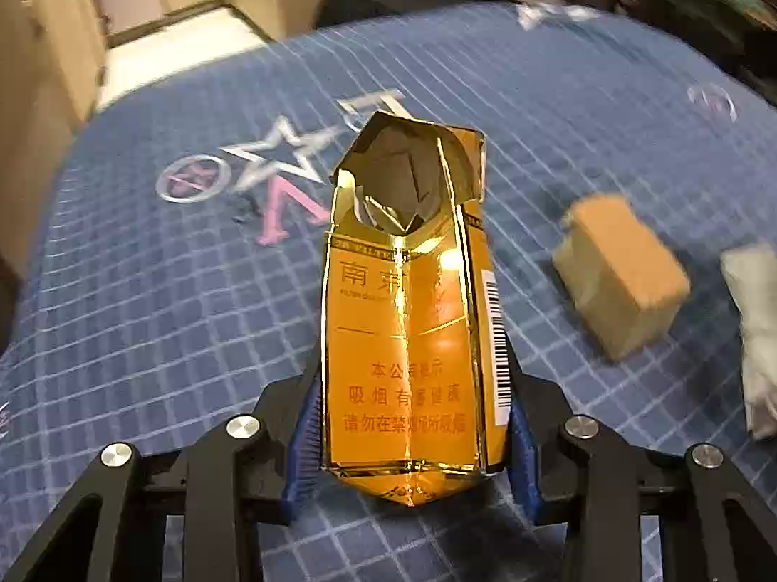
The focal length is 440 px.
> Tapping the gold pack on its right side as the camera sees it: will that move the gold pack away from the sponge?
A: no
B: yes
B: yes
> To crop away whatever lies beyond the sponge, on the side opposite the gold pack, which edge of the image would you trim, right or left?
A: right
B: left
A: right
